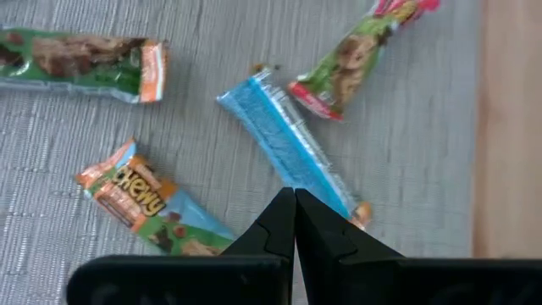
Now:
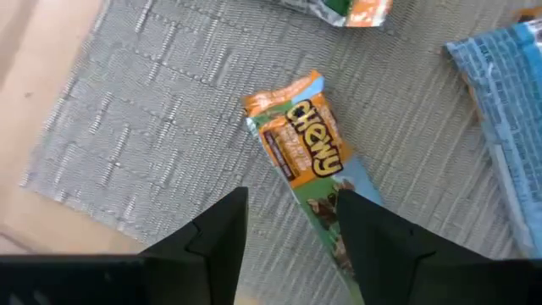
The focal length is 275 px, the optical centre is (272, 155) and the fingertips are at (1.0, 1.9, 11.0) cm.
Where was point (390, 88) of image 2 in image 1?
[191, 134]
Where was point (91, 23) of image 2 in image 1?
out of view
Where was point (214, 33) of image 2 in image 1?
[33, 128]
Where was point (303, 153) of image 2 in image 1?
[132, 204]
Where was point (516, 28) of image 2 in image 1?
[249, 80]
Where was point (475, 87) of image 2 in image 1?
[242, 121]
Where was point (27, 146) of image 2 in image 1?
out of view
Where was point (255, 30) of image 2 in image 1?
[70, 119]
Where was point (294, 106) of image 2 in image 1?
[117, 171]
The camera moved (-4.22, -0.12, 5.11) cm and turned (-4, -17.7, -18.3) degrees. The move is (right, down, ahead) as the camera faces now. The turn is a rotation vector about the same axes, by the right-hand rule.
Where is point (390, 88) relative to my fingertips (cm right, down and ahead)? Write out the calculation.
In image 1: (191, 134)
Lens distortion: small
With the camera's turn undone = (191, 134) rotated by (4, 17.7, 18.3) degrees = (290, 105)
Parallax in x = 290 − 390 = -100 px
Pixels from centre = 290 − 272 = 18 px
Depth = (focal length × move right − pixels from centre × move ahead) / parallax = (275 × (-4.22) − 18 × 5.11) / (-100) = (-1160.5 − 91.98) / (-100) = -1252.48 / (-100) = 12.5 cm
Right of the camera = (x − centre x) × depth / focal length = (390 − 272) × 12.5 / 275 = 5.4 cm
Down from the camera = (y − centre y) × depth / focal length = (88 − 155) × 12.5 / 275 = -3.0 cm
From the fingertips = (right, down, depth) − fingertips = (5.4, -3.0, 12.5) − (1.0, 1.9, 11.0) = (4.4, -4.9, 1.5) cm
Between the fingers? no
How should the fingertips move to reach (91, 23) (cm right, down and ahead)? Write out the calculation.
In image 1: out of view, so can't triangulate
Depth ≈ 13.7 cm
Right of the camera = (x − centre x) × depth / focal length = (91 − 272) × 13.7 / 275 = -9.0 cm
Down from the camera = (y − centre y) × depth / focal length = (23 − 155) × 13.7 / 275 = -6.6 cm
From the fingertips = (right, down, depth) − fingertips = (-9.0, -6.6, 13.7) − (1.0, 1.9, 11.0) = (-10.0, -8.5, 2.7) cm
Between the fingers? no
